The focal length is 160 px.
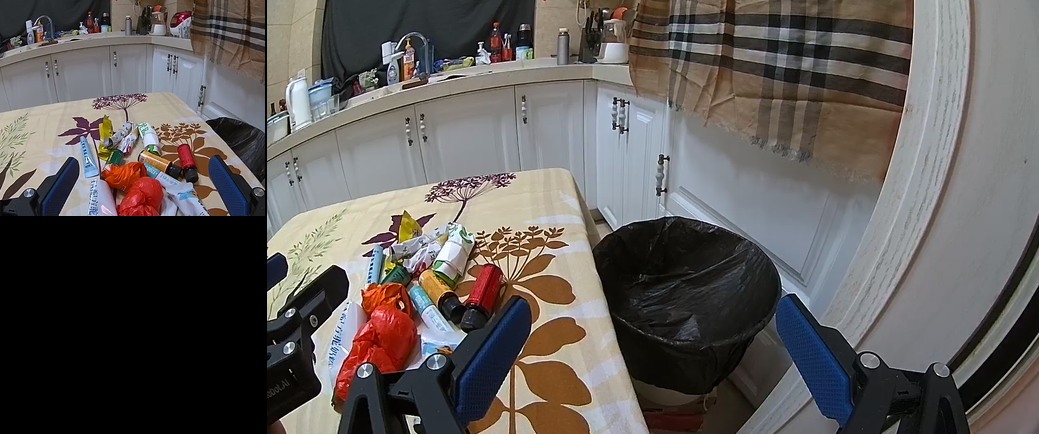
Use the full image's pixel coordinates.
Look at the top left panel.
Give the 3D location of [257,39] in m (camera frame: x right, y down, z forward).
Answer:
(0.408, -0.235, 0.371)

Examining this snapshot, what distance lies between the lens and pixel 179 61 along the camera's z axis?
36.28 inches

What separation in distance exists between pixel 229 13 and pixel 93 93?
104.9 centimetres

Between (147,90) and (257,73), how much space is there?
1.004 metres

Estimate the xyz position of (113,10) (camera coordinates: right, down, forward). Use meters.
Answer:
(-0.216, -1.030, 1.465)

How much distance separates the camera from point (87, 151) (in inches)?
10.40

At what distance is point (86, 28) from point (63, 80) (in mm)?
741

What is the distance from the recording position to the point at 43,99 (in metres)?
1.082

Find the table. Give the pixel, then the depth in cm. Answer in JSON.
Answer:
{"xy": [11, 137], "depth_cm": 31.6}

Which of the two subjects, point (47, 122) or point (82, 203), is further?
point (47, 122)

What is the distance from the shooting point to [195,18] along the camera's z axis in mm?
593

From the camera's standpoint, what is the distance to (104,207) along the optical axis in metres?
0.159

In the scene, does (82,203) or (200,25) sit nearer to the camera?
(82,203)

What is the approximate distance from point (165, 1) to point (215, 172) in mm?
1774

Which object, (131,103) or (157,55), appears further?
(157,55)

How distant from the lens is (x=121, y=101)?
1.536 feet

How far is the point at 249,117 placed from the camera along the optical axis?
51.6 cm

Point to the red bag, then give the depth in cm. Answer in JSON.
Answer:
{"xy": [141, 215], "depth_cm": 13.7}

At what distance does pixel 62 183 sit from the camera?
83 mm
